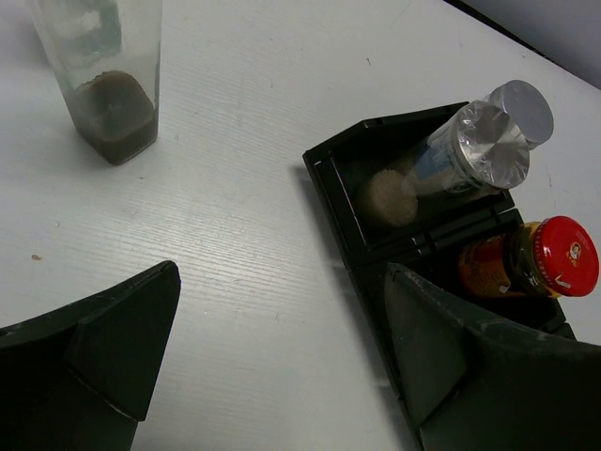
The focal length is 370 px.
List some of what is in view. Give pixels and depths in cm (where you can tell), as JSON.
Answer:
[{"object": "red-capped brown jar", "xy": [540, 258], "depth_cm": 28.4}, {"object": "glass bottle", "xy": [99, 66]}]

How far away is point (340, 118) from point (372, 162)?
0.061 m

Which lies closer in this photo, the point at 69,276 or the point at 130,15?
the point at 130,15

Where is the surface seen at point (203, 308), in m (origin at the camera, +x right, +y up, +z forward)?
(-0.077, -0.068, 0.313)

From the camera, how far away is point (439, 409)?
0.092 meters

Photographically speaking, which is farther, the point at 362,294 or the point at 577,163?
the point at 577,163

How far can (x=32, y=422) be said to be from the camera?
0.069 m

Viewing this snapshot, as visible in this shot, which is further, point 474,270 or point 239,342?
point 474,270

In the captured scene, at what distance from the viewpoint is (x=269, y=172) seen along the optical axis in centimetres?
36.7

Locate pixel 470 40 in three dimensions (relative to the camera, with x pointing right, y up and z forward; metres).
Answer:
(0.261, 0.276, 0.536)

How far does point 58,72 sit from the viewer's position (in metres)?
0.224

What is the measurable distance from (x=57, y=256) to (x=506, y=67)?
632 millimetres

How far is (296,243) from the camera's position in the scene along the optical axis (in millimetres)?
358

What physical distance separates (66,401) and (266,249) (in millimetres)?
271

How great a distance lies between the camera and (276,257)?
348 millimetres

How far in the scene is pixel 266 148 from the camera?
1.222 feet

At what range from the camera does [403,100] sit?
0.457 m

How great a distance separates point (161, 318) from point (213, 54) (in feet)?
1.076
